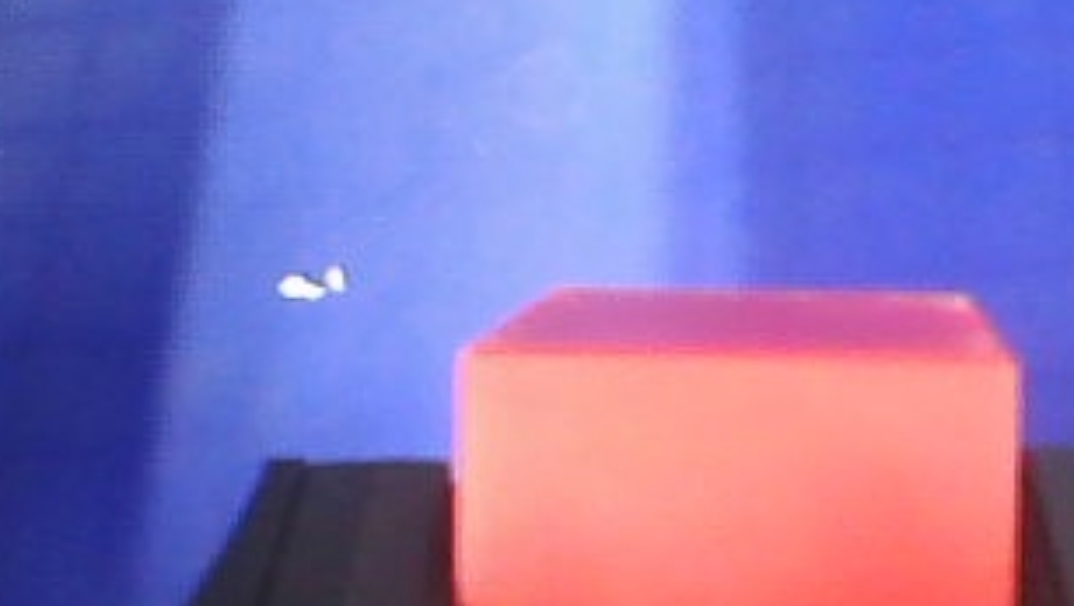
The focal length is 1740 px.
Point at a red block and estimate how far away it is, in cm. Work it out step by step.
Pixel: (743, 502)
Edge pixels: (458, 600), (1011, 605)
Size in the image = √((1011 - 458)² + (605 - 600)²) = 553 px
Real size ≈ 3.3 cm
Distance = focal length × real size / size in the image = 1740 × 3.3 / 553 = 10.4 cm
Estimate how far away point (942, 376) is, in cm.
10.4
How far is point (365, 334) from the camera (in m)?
0.400
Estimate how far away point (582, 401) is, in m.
0.105
